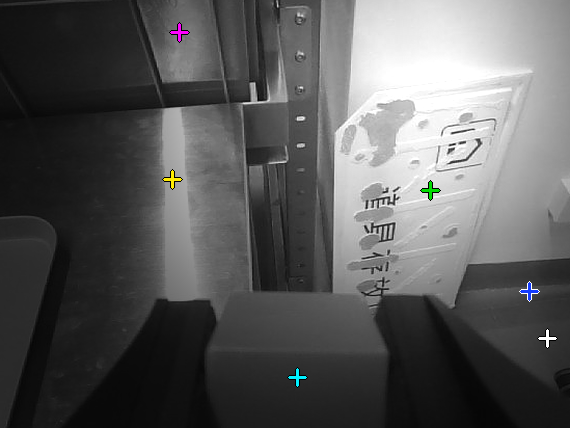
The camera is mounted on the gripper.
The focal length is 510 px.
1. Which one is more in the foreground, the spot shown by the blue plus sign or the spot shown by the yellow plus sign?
The spot shown by the yellow plus sign.
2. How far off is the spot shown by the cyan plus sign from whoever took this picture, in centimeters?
9.1 cm.
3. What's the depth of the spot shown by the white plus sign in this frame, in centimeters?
117.6 cm.
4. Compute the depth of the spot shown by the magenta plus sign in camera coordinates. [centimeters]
45.4 cm.
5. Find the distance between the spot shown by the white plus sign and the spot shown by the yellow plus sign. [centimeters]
105.3 cm.
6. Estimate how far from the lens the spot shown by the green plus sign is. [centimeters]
91.4 cm.
